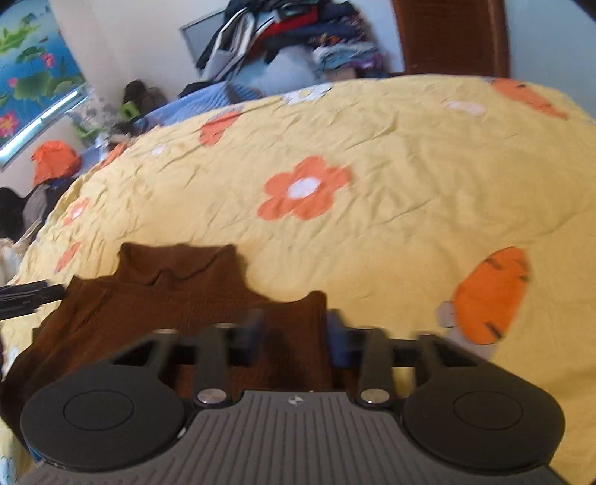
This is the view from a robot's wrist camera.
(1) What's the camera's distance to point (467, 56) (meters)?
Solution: about 1.451 meters
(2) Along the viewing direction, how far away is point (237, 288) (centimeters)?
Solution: about 20.7 centimeters
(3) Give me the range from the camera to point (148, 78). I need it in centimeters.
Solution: about 211.8 centimeters
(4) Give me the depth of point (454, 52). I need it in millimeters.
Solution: about 1467 millimeters
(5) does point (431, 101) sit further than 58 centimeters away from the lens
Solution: nope
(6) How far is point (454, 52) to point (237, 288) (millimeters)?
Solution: about 2385 millimeters
